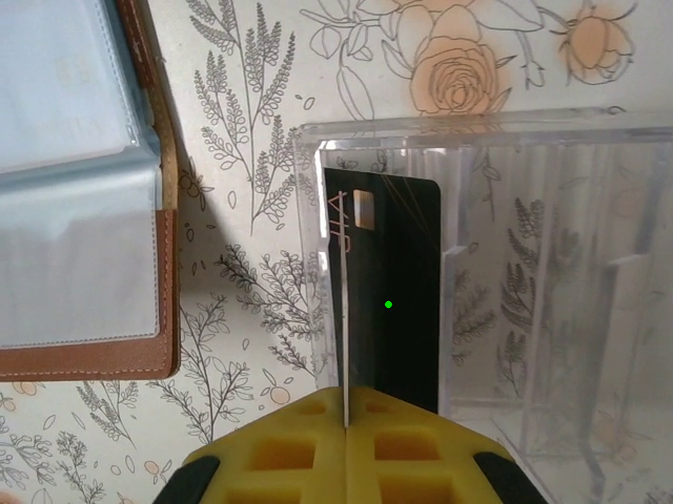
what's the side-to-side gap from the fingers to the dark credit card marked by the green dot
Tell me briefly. Best guess: 1.3 cm to the right.
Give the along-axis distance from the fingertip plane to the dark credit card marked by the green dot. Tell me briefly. Still 2.9 cm.
